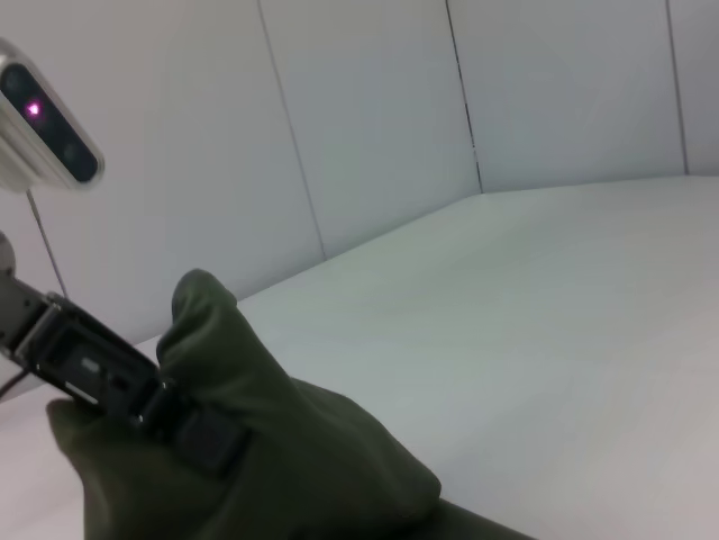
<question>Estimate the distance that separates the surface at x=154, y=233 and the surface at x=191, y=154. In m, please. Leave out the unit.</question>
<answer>0.119</answer>
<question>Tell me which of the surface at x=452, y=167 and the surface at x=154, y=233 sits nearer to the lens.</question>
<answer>surface at x=154, y=233</answer>
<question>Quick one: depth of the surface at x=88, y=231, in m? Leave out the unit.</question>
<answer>0.842</answer>
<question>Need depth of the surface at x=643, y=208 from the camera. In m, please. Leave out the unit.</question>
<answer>0.889</answer>
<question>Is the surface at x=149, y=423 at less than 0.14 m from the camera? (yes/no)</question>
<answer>no</answer>
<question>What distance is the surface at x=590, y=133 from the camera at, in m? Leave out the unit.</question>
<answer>1.081</answer>
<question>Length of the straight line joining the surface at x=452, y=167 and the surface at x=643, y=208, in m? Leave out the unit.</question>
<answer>0.424</answer>
